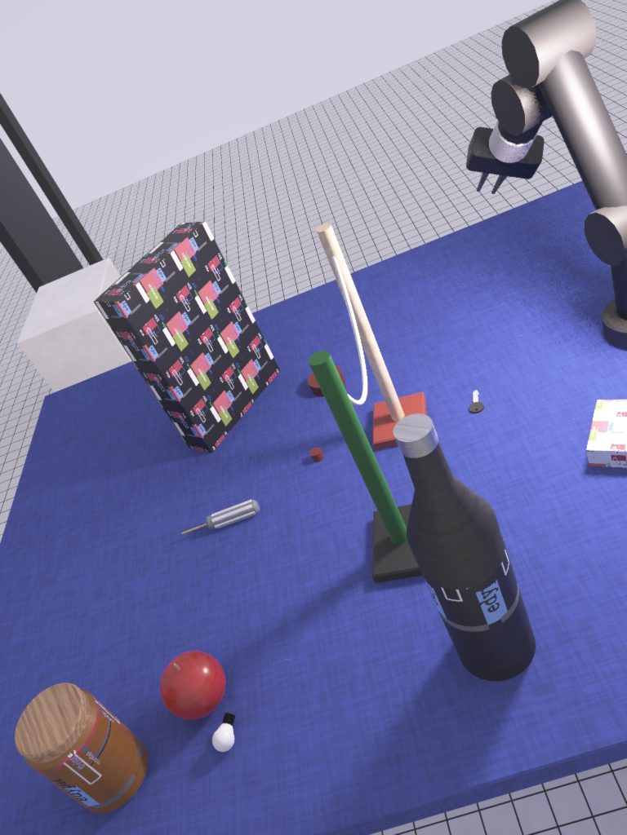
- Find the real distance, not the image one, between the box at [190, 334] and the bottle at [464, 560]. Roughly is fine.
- approximately 61cm
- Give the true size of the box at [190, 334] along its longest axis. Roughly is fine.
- approximately 29cm
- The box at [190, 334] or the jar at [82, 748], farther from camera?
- the box
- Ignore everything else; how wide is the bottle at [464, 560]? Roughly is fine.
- approximately 7cm
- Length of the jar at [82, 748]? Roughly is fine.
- approximately 14cm
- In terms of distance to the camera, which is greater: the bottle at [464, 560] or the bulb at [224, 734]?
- the bulb
